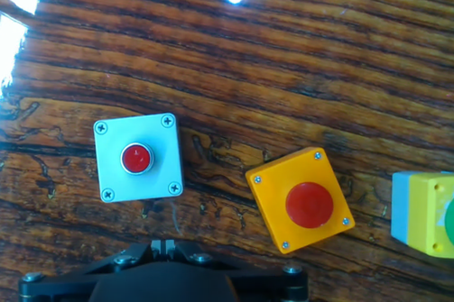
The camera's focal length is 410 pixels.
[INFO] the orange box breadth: 0.073 m.
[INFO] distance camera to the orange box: 0.372 m.
